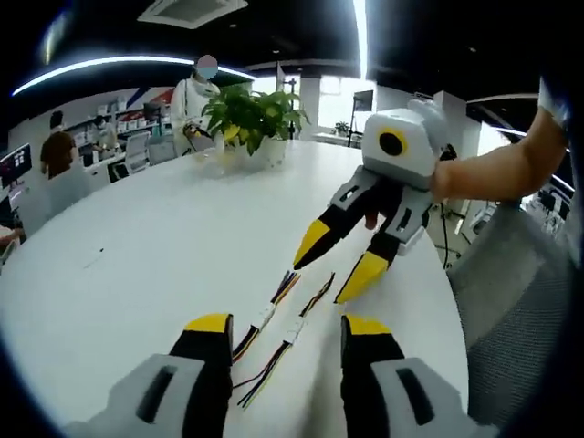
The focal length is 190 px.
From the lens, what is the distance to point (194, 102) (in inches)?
42.40

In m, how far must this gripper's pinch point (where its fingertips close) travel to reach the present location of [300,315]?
0.078

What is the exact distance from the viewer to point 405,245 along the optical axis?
138mm

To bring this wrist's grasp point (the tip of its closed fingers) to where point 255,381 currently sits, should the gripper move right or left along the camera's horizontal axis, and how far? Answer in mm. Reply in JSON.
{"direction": "left", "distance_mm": 27}

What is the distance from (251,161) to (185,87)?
1.100m

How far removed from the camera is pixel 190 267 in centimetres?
23.3

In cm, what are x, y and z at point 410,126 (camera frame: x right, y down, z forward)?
(9.8, -8.2, 11.9)

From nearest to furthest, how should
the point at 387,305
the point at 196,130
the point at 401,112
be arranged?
the point at 401,112 < the point at 387,305 < the point at 196,130

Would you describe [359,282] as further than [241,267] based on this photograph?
No

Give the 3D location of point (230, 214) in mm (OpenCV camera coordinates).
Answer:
(-116, -23, 366)

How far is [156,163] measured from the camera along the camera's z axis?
2159mm

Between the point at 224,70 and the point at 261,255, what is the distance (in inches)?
232.35

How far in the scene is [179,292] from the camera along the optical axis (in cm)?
19.6

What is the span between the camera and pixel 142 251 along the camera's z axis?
0.247 metres

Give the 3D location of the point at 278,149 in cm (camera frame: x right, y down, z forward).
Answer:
(-3.8, -26.6, 62.6)

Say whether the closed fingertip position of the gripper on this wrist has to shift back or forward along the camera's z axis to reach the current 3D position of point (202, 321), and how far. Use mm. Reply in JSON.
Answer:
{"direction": "back", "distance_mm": 33}

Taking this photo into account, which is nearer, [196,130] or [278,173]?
[278,173]

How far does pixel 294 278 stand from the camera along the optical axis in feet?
0.770

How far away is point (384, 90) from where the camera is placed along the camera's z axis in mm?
3785

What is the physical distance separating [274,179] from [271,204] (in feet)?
0.610

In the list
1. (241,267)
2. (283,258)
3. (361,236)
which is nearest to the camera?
(241,267)

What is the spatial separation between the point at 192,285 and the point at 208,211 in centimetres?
20.5

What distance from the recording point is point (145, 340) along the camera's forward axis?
0.129 m

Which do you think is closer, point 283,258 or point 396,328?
point 396,328

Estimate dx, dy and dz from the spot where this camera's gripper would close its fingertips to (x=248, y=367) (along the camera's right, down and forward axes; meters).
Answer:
(-0.033, 0.072, 0.009)

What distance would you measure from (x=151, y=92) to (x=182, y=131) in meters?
4.812

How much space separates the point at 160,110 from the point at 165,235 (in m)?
4.161
